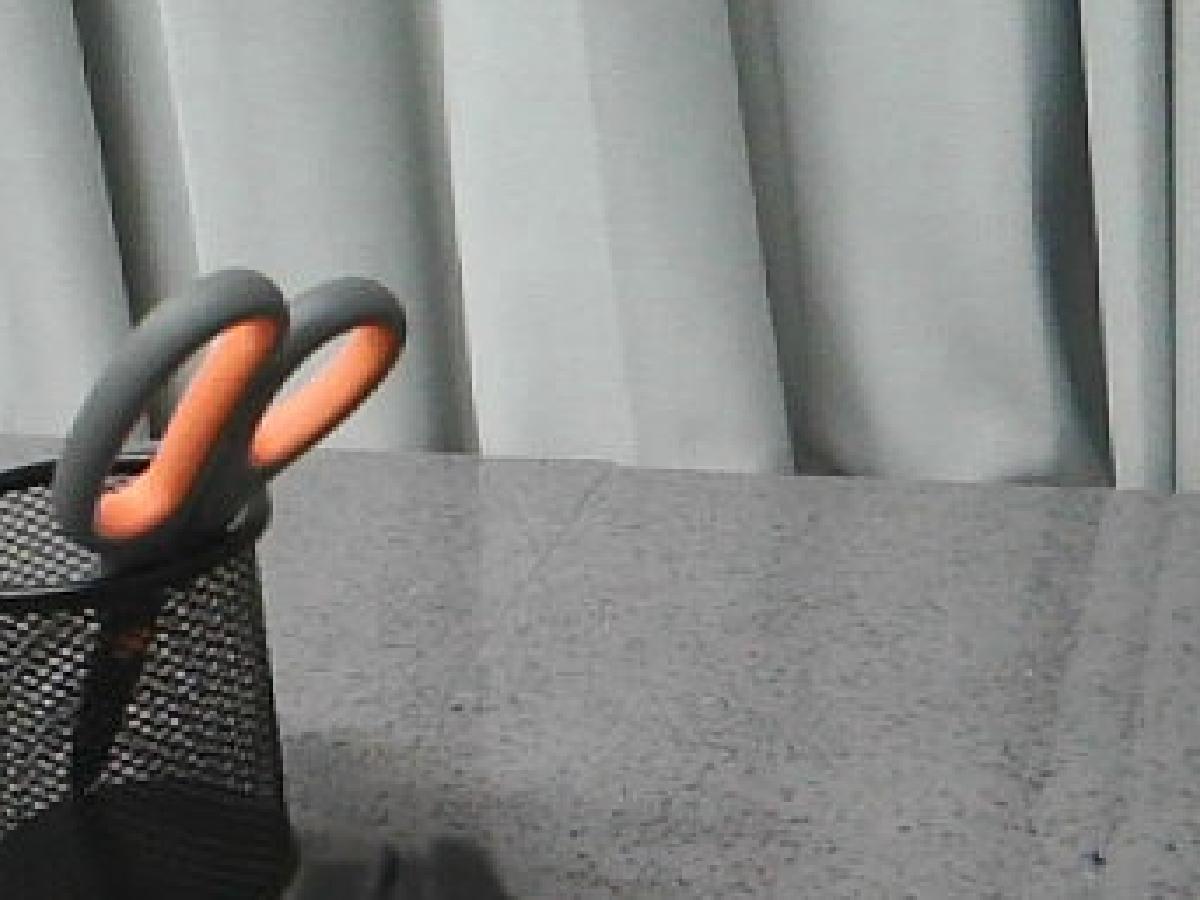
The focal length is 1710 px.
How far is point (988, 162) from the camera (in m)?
0.617
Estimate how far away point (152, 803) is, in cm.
38.4
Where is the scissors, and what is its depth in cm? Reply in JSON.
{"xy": [229, 435], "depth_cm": 34.4}
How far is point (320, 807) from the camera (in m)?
0.454
